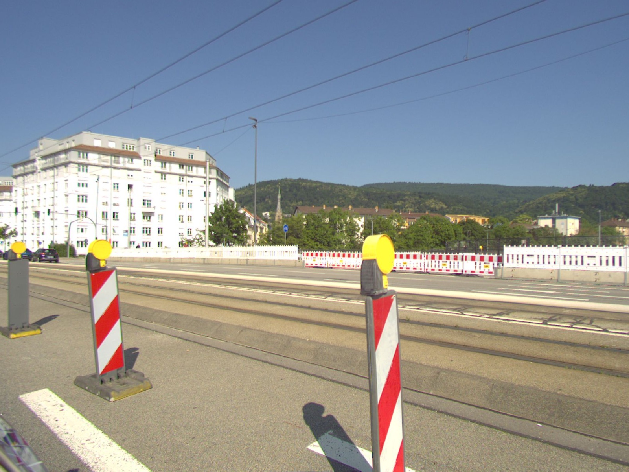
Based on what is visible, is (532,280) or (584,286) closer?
(584,286)

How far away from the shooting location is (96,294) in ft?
32.2

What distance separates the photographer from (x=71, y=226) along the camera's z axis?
73304 mm

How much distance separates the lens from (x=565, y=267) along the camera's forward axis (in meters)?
16.1

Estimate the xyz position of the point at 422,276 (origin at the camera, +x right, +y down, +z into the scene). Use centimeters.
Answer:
(536, 194, 1944)

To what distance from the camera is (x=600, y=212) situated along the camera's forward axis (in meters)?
18.0

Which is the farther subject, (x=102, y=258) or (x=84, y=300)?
(x=102, y=258)

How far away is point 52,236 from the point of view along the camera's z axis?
77.6 meters

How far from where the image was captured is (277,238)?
79.7 metres

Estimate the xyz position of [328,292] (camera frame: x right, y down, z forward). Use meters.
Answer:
(0.36, 1.45, 10.33)

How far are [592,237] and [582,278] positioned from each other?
8663mm

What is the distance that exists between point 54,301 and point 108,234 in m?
75.3

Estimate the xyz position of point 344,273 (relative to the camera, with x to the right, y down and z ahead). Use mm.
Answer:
(1623, 1975, 21055)

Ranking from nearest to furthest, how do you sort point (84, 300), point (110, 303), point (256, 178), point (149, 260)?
point (110, 303) < point (84, 300) < point (256, 178) < point (149, 260)

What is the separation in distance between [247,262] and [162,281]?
16.4 metres

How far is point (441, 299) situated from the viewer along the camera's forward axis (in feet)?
29.1

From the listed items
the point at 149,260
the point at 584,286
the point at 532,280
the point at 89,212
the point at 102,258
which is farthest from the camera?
the point at 89,212

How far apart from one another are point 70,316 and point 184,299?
2.19 m

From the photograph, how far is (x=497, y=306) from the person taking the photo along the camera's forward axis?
7920 mm

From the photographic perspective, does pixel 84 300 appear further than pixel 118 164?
No

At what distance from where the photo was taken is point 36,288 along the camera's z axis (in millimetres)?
11745

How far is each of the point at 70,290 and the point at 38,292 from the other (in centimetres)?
150

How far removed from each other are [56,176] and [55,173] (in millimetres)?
557
